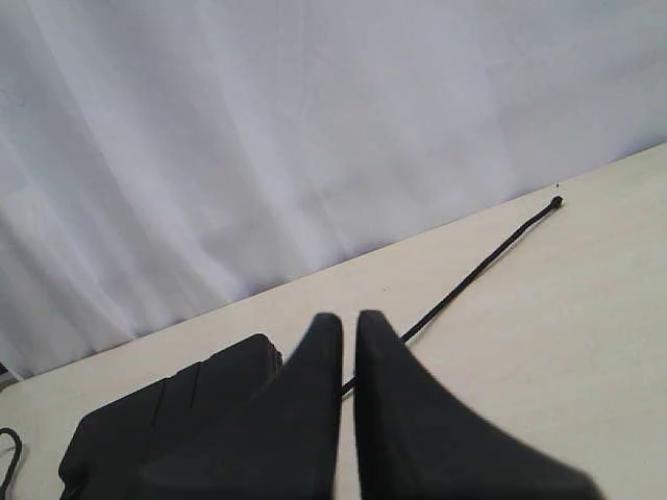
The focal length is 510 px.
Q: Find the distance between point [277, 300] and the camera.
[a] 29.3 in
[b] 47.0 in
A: [a]
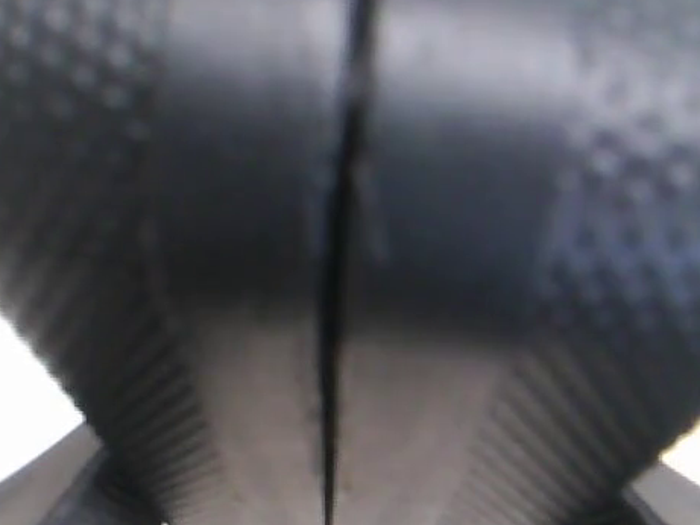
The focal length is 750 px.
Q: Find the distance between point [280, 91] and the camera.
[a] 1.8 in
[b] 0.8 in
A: [a]
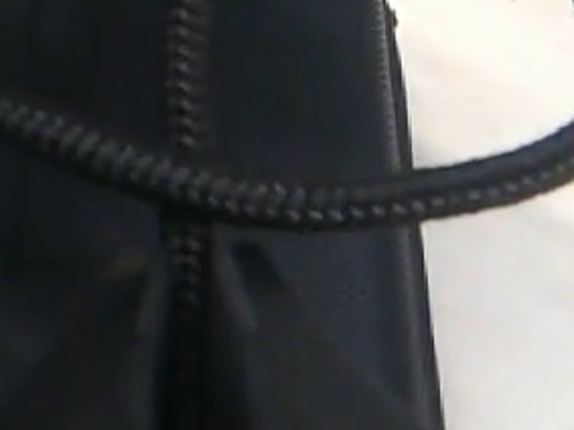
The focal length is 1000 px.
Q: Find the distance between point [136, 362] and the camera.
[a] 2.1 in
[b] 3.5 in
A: [b]
